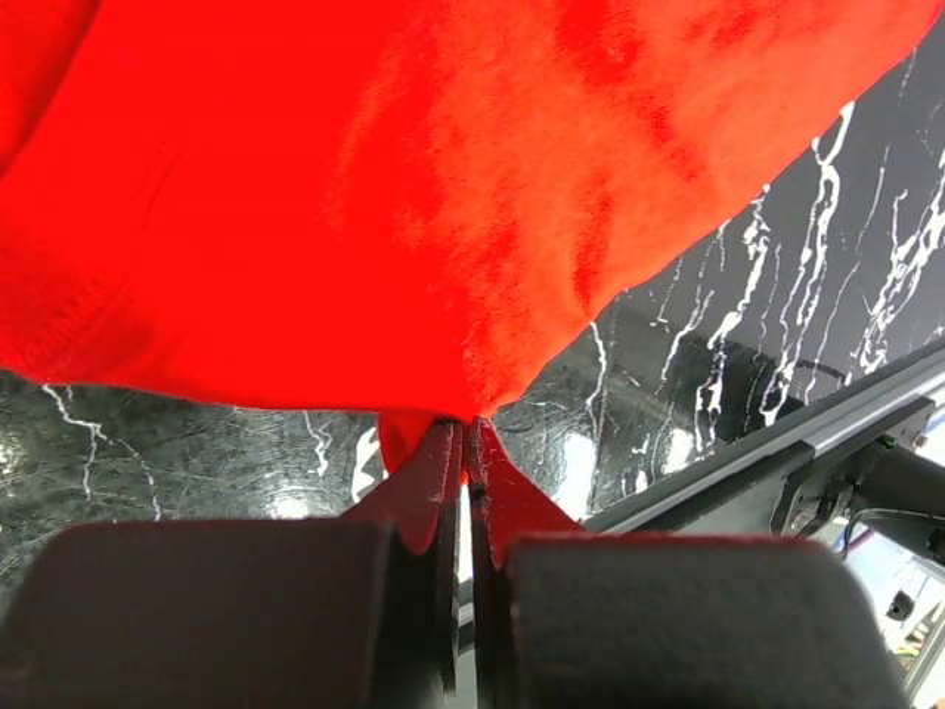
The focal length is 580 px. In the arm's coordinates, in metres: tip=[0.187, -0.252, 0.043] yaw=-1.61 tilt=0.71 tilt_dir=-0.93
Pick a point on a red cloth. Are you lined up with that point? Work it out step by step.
Red cloth: pixel (369, 206)
Where the gripper would land if lowered vertically: (465, 433)
Error right in the picture ≈ -0.014 m
Error up in the picture ≈ 0.055 m
Picture right, in the arm's axes = (cos(yaw), sin(yaw)) = (cos(-1.61), sin(-1.61)) = (-0.039, -0.999)
Picture up, in the arm's axes = (-sin(yaw), cos(yaw)) = (0.999, -0.039)
Move = error right × picture right + error up × picture up = -0.014 × (-0.039, -0.999) + 0.055 × (0.999, -0.039) = (0.055, 0.012) m
New position = tip + move = (0.187, -0.252) + (0.055, 0.012) = (0.242, -0.240) m
Distance to move = √(0.055² + 0.012²) = 0.056 m
Lined up (within 0.02 m)? 0.056 ≥ 0.02, so no
